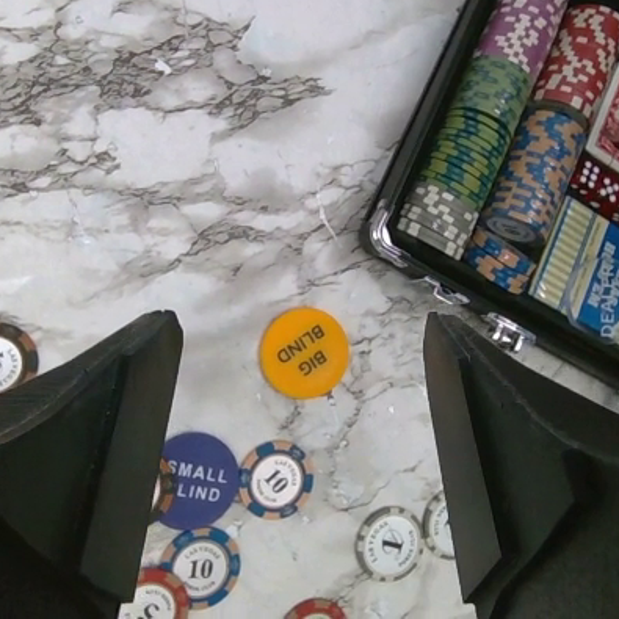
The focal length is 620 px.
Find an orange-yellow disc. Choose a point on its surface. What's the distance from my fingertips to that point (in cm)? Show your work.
Where the fingertips would meet: at (300, 328), depth ≈ 14.9 cm
Orange-yellow disc: at (303, 345), depth ≈ 33.0 cm
Forward = object depth - fingertip depth = 33.0 - 14.9 = 18.1 cm
Right of the fingertips ≈ -0.7 cm
Down from the fingertips ≈ 3.2 cm
Total distance = sqrt(forward^2 + right^2 + down^2) = sqrt(18.1^2 + (-0.7)^2 + 3.2^2) = 18.4 cm
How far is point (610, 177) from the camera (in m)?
0.372
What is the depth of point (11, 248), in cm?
29.2
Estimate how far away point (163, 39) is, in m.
0.321
